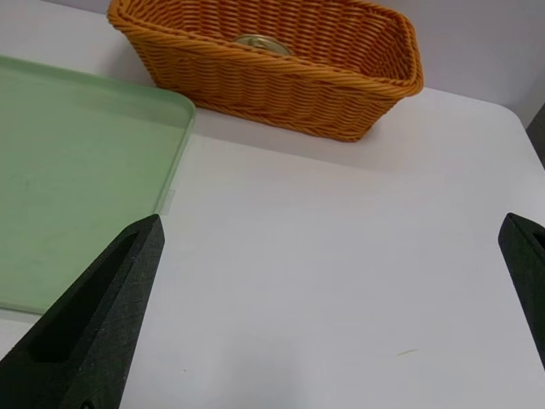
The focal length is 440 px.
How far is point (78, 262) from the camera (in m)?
0.307
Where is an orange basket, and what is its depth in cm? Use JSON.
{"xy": [320, 90], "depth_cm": 40.6}
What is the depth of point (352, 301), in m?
0.333
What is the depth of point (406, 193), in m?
0.431
